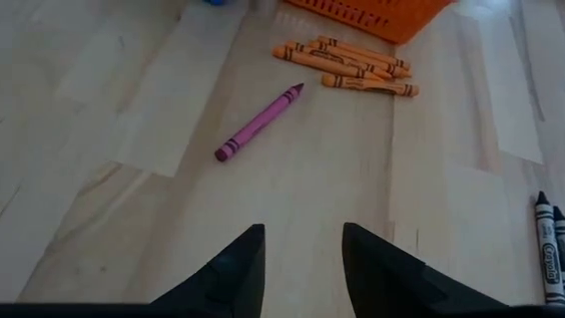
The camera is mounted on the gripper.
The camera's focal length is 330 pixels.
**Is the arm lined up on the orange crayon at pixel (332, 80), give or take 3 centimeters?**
nope

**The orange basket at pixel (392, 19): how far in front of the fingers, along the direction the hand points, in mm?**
roughly 212 millimeters

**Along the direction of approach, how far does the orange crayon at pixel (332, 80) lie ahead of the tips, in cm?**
roughly 16.9 centimeters

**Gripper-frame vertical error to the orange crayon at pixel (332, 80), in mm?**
up: 40 millimeters

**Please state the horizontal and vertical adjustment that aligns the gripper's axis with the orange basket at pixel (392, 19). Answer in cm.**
right: 9.3 centimeters / up: 8.8 centimeters

